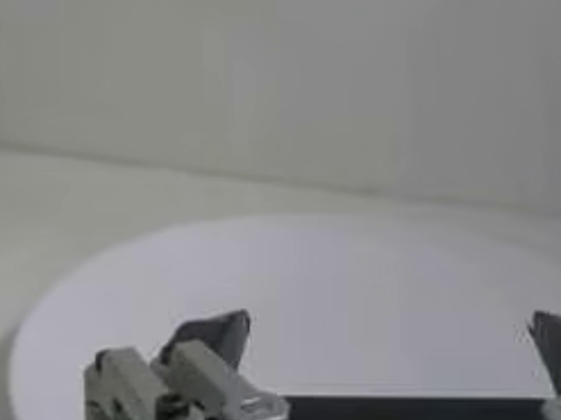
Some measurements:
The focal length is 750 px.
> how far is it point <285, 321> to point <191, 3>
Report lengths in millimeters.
311 millimetres
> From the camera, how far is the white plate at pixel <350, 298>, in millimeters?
441 millimetres
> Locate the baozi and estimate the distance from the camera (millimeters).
This image doesn't seem to have a baozi in it.
